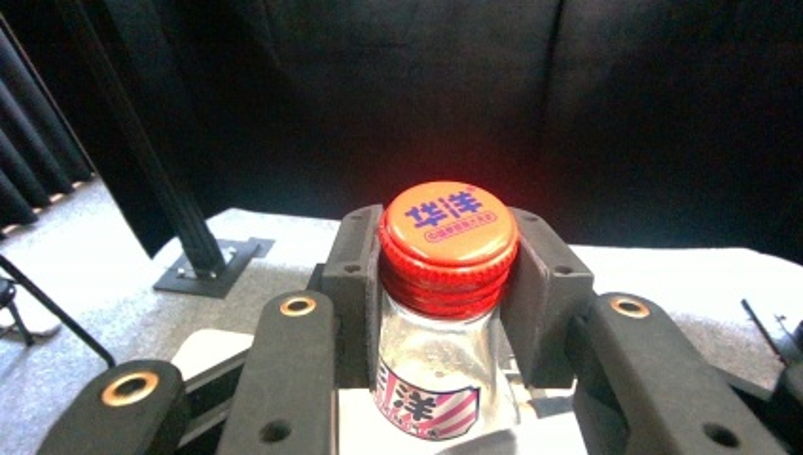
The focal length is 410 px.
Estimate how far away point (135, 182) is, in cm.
129.8
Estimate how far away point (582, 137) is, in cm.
111.0
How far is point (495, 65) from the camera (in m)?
1.046
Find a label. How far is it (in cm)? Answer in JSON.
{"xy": [430, 414], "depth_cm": 9.5}
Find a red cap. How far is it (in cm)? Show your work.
Position in the image: (447, 224)
Opposite edges: (383, 250), (516, 250)
Size in the image = 516 − 383 = 133 px
Actual size ≈ 2.8 cm
Distance from the camera = focal length × actual size / size in the image = 410 × 2.8 / 133 = 8.6 cm
